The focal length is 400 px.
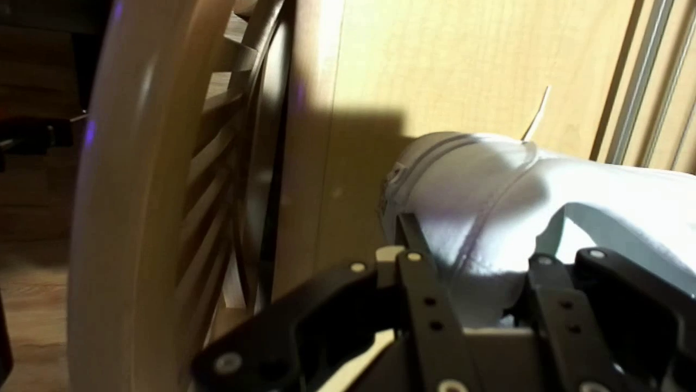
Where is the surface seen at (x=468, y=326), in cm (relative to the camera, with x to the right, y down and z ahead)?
(3.8, 4.2, 13.0)

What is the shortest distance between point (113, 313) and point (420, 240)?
0.124 meters

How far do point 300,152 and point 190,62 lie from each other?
0.430 feet

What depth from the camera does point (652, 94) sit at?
0.345 meters

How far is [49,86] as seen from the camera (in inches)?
33.03

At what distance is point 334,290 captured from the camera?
10.8 cm

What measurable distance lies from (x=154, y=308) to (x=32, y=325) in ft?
3.511

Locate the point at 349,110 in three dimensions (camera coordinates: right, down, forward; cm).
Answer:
(-0.1, -6.0, 27.3)

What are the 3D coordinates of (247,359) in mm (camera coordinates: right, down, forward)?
(-22, 34, 85)

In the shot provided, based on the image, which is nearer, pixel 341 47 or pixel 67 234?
pixel 341 47

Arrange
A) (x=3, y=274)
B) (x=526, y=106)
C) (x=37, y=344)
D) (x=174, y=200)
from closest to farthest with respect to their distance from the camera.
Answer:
(x=174, y=200), (x=526, y=106), (x=3, y=274), (x=37, y=344)

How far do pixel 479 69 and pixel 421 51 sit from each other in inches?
1.93

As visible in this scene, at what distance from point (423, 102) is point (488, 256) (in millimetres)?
180

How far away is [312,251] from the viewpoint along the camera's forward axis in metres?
0.301

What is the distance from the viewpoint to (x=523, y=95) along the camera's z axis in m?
0.308

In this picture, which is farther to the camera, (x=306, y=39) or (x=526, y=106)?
(x=526, y=106)

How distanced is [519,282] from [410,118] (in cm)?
19.9

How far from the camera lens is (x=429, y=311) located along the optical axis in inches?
3.69

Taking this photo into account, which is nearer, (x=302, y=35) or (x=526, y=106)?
(x=302, y=35)

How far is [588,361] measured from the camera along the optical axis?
0.248 ft

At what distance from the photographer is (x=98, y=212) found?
146 millimetres

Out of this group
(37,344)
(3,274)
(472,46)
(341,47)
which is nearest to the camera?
(341,47)

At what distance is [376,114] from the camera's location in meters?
0.279
